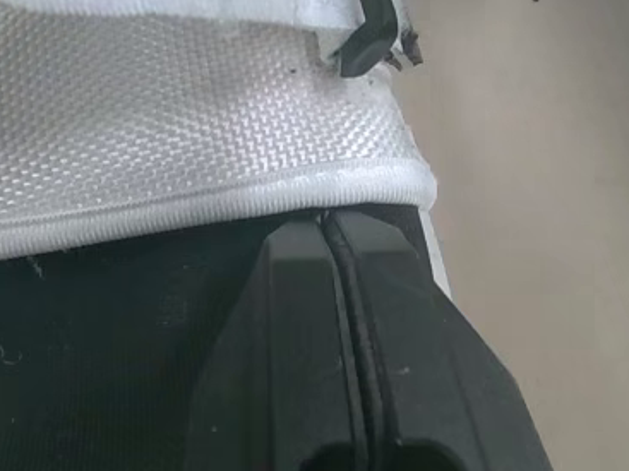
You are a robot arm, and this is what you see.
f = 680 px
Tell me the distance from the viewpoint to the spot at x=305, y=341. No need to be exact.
roughly 7cm

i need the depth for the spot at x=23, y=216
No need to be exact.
roughly 10cm

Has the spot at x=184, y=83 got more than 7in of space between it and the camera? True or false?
false

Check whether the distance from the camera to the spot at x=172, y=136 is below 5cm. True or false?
false

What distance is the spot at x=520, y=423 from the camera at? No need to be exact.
roughly 6cm

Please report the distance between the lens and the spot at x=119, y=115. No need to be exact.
roughly 10cm

